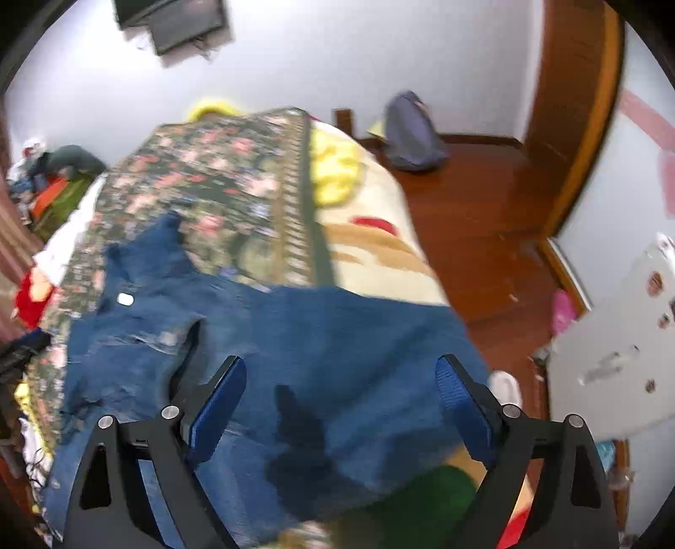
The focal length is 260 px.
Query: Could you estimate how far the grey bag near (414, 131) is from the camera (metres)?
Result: 1.189
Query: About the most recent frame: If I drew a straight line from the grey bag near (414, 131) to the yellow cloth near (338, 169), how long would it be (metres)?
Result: 1.073
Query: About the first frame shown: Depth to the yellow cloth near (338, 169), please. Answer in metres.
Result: 0.419
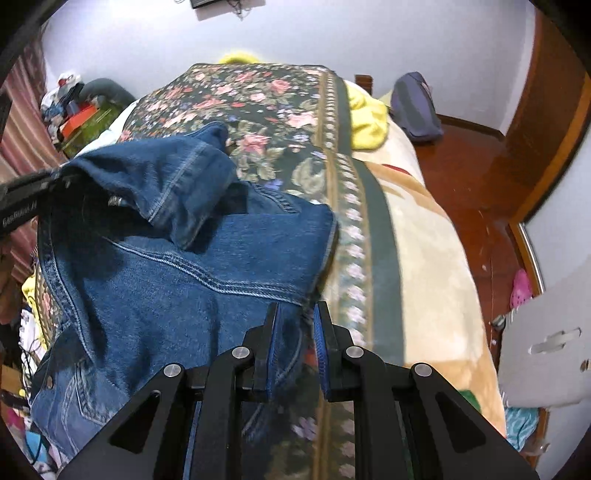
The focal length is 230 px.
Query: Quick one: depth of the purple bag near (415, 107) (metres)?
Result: 1.041
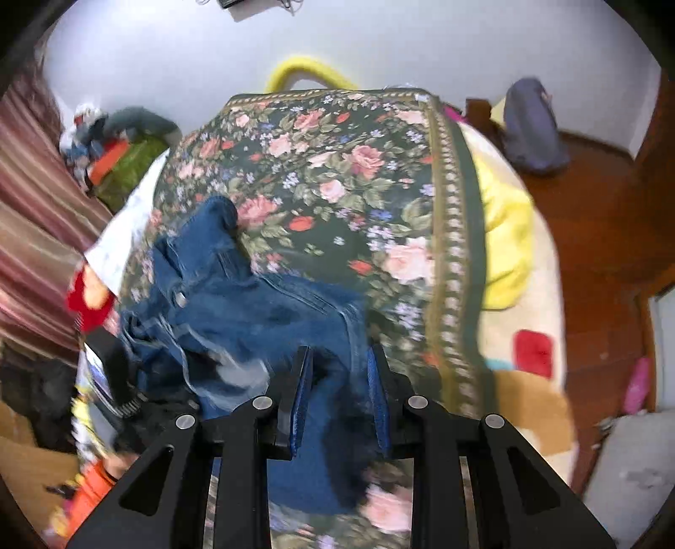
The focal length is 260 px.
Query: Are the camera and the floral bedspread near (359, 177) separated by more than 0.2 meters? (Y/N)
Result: Y
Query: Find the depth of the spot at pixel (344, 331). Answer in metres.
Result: 0.196
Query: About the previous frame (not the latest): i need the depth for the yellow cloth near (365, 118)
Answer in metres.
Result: 0.363
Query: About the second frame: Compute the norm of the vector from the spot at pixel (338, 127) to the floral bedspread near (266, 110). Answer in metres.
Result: 0.146
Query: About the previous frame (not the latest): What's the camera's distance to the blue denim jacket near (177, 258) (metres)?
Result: 0.158
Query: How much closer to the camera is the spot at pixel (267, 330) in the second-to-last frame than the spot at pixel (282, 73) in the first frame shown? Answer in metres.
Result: 0.939
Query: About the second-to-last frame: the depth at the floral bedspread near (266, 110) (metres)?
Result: 0.379
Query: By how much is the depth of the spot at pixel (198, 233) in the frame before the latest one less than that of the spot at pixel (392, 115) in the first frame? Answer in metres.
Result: 1.030
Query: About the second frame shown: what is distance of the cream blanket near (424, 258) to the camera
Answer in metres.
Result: 0.201
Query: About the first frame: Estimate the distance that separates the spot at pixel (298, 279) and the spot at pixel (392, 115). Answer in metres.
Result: 1.387
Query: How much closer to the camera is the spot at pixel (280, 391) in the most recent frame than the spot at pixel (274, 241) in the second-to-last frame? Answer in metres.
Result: 0.094
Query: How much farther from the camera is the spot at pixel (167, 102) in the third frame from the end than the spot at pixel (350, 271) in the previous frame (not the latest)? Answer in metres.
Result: 0.765
